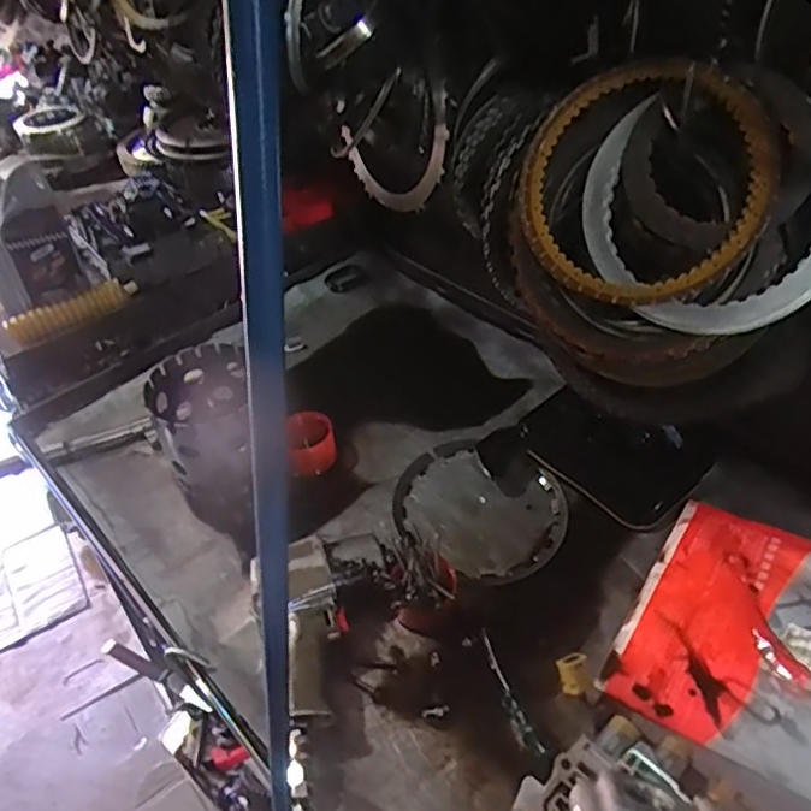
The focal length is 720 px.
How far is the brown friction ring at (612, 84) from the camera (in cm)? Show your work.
Edges: (518, 183), (778, 182)
Physical span ≈ 18.4 cm
Span in pixels = √((778 − 518)² + (183 − 182)²) = 260 px
Distance = focal length × physical span ÷ span in pixels = 720 × 18.4 ÷ 260 = 51.0 cm
